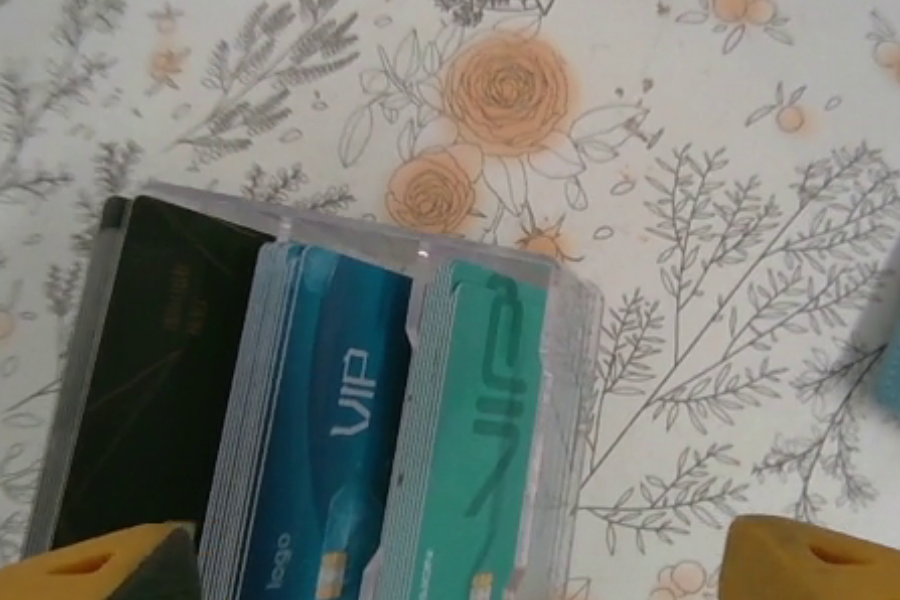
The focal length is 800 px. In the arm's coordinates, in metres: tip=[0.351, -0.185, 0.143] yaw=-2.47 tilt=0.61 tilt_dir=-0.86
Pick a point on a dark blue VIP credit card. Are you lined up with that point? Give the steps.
Dark blue VIP credit card: pixel (339, 395)
Where the gripper would land if it went straight down: (469, 479)
Error right in the image: about -0.030 m
Error up in the image: about 0.020 m
Image right, in the arm's axes = (cos(yaw), sin(yaw)) = (cos(-2.47), sin(-2.47)) = (-0.783, -0.622)
Image up, in the arm's axes = (-sin(yaw), cos(yaw)) = (0.622, -0.783)
Move = error right * image right + error up * image up = -0.030 * (-0.783, -0.622) + 0.020 * (0.622, -0.783) = (0.036, 0.003) m
New position = tip + move = (0.351, -0.185) + (0.036, 0.003) = (0.387, -0.182) m
Distance to move = sqrt(0.036^2 + 0.003^2) = 0.036 m
Lined up (within 0.02 m)? 0.036 >= 0.02, so no
